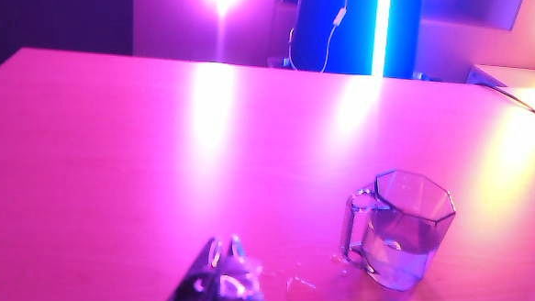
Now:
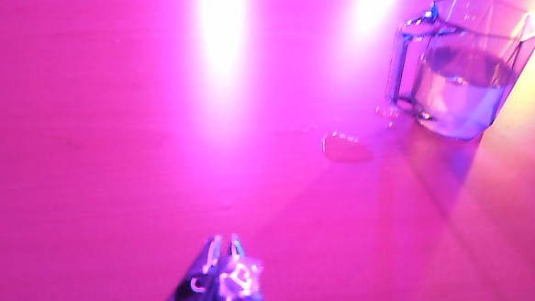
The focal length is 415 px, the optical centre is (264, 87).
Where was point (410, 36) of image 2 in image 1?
[357, 208]
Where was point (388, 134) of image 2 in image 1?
[341, 281]
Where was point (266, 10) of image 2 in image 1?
[250, 144]
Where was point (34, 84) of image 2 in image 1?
[50, 212]
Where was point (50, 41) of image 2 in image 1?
[65, 167]
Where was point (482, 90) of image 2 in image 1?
[411, 255]
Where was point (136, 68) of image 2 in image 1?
[136, 200]
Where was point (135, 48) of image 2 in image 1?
[136, 178]
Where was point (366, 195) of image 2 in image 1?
out of view
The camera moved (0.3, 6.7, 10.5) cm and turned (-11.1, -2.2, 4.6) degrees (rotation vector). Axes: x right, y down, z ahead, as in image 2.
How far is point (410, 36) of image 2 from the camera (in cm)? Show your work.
In image 1: (357, 208)
Lens distortion: small
With the camera's turn undone = (357, 208) rotated by (11.1, 2.2, -4.6) degrees = (376, 117)
Parallax in y = 117 - 36 = 81 px
Pixels from centre = 117 - 87 = 30 px
Depth = (focal length * move down - pixels from centre * move ahead) / parallax = (415 * 6.7 - 30 * 10.5) / 81 = (2780.5 - 315) / 81 = 2465.5 / 81 = 30.4 cm
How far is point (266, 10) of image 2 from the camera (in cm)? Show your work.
In image 1: (250, 144)
Lens distortion: small
With the camera's turn undone = (250, 144) rotated by (11.1, 2.2, -4.6) degrees = (267, 64)
Parallax in y = 64 - 10 = 54 px
Pixels from centre = 64 - 87 = -23 px
Depth = (focal length * move down - pixels from centre * move ahead) / parallax = (415 * 6.7 - (-23) * 10.5) / 54 = (2780.5 - (-241.5)) / 54 = 3022 / 54 = 56.0 cm
